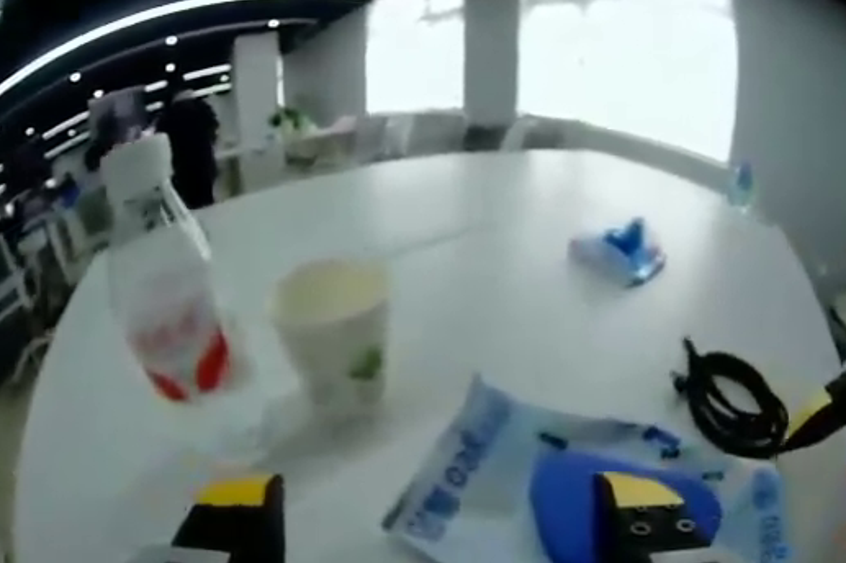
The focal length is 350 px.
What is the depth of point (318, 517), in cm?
14.9
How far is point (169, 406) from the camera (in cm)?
19.8
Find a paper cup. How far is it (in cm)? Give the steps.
Location: (329, 306)
Opposite edges: (280, 339), (385, 339)
Span in pixels = 385 − 280 = 105 px
True span ≈ 5.4 cm
Distance = focal length × true span ÷ span in pixels = 350 × 5.4 ÷ 105 = 18.0 cm
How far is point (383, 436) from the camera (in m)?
0.19
